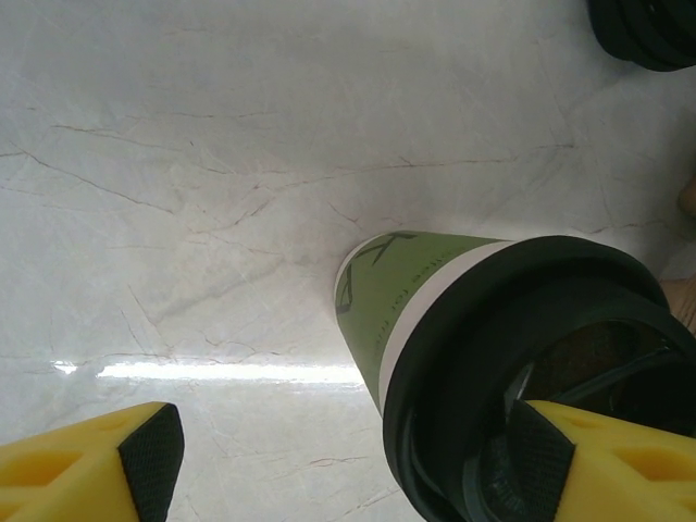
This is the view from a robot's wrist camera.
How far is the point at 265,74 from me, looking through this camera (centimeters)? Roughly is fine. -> 19 centimeters
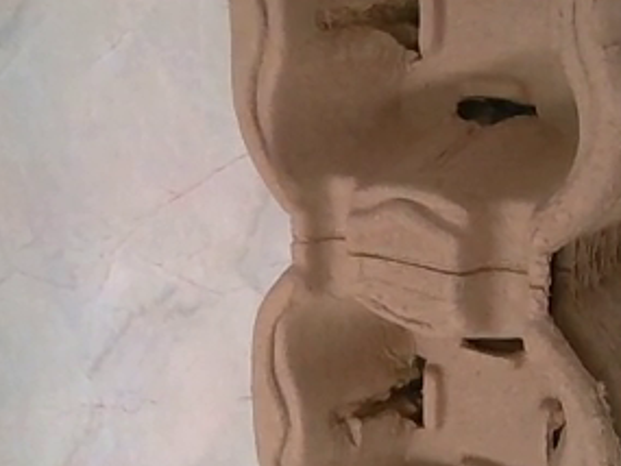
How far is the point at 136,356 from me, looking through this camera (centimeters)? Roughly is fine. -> 45 centimeters
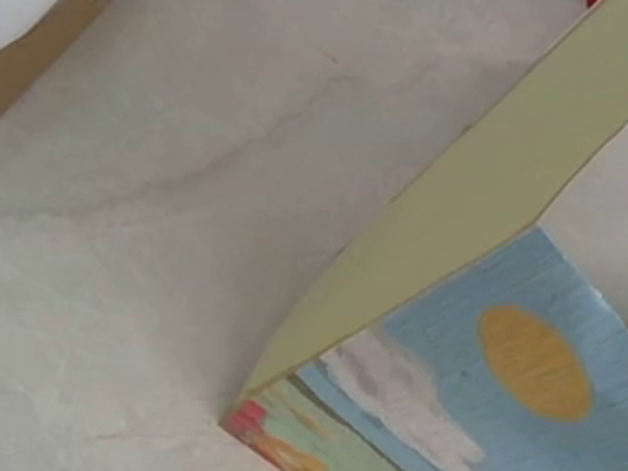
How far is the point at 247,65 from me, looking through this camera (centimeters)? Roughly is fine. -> 46 centimeters
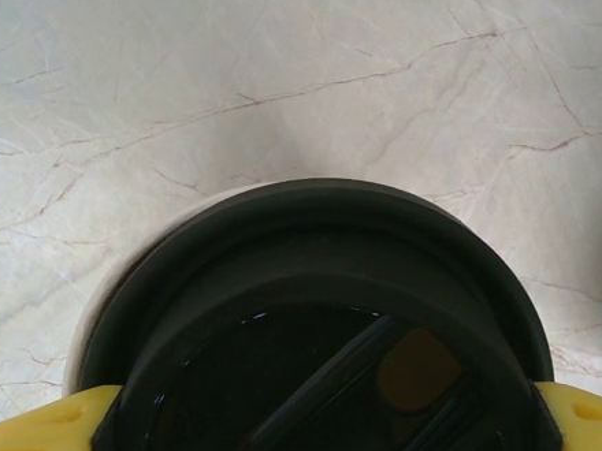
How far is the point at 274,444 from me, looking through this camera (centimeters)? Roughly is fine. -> 9 centimeters
